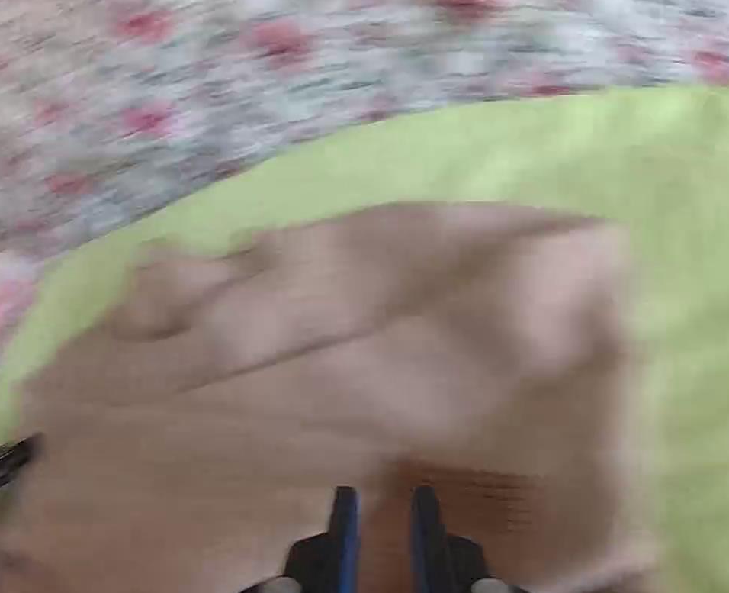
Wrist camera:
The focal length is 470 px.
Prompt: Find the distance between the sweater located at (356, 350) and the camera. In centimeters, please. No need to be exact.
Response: Its depth is about 22 centimeters.

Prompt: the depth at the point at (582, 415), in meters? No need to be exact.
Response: 0.16 meters, roughly.

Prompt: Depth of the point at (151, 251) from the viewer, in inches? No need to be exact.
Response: Close to 12 inches.

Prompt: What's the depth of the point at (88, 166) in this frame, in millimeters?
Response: I'd estimate 409 millimeters.

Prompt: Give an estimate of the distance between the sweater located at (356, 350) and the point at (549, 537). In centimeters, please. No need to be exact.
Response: 12 centimeters or so.

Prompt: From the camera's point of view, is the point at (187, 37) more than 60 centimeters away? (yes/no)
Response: No

